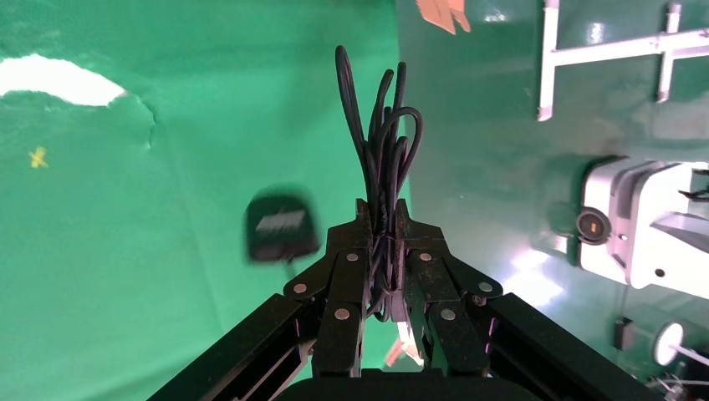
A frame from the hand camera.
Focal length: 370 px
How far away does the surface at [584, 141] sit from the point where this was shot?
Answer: 58.9 centimetres
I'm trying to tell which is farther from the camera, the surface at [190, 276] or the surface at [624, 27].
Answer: The surface at [624, 27]
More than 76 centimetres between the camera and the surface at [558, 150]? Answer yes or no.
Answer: No
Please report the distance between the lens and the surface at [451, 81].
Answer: 44.3 centimetres
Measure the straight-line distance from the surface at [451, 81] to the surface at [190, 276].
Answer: 36.5 centimetres
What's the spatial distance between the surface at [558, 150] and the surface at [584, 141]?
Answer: 6.5 centimetres
